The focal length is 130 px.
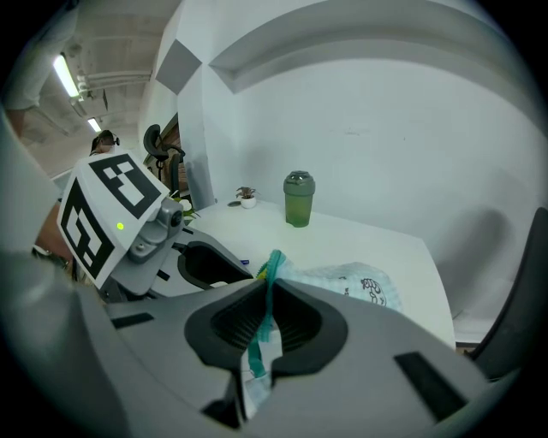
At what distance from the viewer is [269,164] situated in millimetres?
601

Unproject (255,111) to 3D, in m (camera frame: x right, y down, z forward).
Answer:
(-0.089, -0.505, 0.523)

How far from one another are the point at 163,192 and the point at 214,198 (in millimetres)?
596

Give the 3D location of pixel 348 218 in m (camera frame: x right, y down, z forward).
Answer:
(0.299, 0.011, 0.474)

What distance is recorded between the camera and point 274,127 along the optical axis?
20.03 inches

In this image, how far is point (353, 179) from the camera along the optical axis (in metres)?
0.415

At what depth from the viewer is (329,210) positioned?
51.2 centimetres

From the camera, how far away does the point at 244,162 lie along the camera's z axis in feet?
2.273

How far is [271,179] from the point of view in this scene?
625mm

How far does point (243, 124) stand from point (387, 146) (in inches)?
25.72

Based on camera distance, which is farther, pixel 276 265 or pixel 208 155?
pixel 208 155

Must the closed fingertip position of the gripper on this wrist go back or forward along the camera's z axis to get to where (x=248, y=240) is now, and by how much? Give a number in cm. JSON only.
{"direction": "forward", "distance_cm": 21.9}

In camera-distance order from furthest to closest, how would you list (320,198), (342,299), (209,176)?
(209,176)
(320,198)
(342,299)

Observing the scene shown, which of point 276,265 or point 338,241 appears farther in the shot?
point 338,241

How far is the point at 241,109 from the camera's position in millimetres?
558

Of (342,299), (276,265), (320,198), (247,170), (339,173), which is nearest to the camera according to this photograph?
(342,299)

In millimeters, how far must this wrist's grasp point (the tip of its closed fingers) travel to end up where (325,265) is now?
180

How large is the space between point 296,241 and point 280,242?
0.133ft

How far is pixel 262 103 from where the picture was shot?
484 millimetres

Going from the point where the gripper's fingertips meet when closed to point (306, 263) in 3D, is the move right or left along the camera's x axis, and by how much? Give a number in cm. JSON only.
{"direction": "right", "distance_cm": 7.2}

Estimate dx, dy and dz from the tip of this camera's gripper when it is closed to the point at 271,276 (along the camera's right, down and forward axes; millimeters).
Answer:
(4, 2, 4)

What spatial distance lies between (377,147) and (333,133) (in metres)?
0.158

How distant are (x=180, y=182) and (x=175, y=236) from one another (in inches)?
72.03

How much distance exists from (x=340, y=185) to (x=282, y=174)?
0.257m

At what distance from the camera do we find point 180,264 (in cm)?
9.7

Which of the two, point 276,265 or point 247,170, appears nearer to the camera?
point 276,265

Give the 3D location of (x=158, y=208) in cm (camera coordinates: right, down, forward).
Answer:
(-10.1, -0.7, 9.1)
